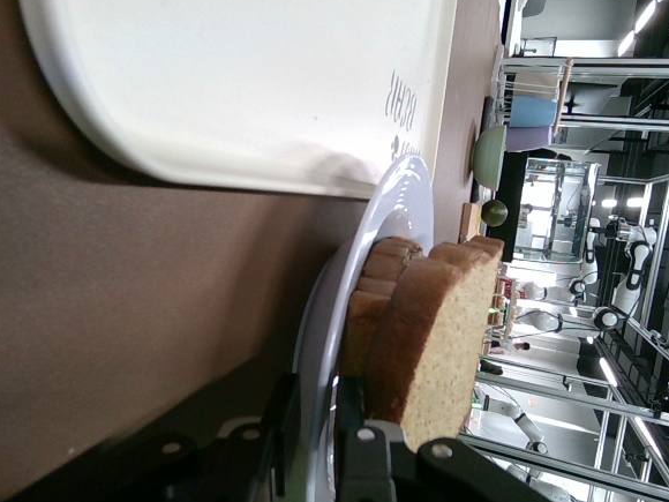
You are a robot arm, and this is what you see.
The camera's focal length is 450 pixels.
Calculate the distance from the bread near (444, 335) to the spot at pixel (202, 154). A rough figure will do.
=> Around 11 cm, point to point.
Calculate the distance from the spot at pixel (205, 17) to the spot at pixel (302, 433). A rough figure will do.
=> Around 14 cm, point to point.
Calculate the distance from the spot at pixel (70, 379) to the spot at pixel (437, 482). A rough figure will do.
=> Around 9 cm, point to point.
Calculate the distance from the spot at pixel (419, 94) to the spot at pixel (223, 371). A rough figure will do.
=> Around 29 cm, point to point.
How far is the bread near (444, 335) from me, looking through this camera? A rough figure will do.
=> Roughly 17 cm from the viewpoint.
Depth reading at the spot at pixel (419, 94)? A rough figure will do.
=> 37 cm from the camera.
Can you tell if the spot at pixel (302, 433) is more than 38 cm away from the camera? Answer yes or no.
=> No.
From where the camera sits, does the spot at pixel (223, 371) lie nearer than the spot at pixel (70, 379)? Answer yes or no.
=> No.
